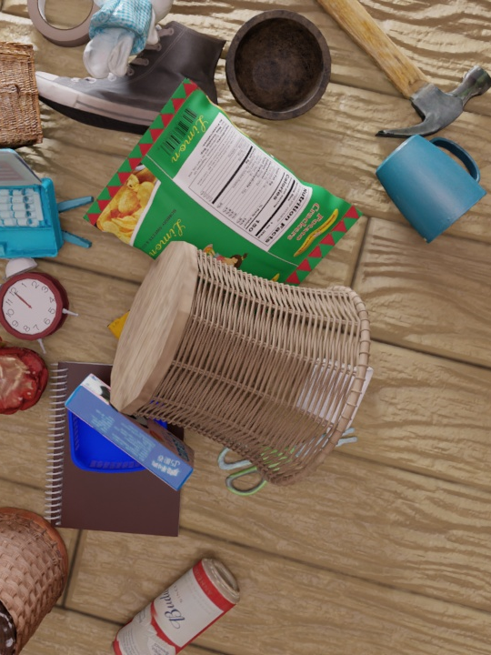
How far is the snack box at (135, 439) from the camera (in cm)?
92.3
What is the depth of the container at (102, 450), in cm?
99.9
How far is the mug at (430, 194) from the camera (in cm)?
95.3
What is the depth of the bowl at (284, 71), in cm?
96.7
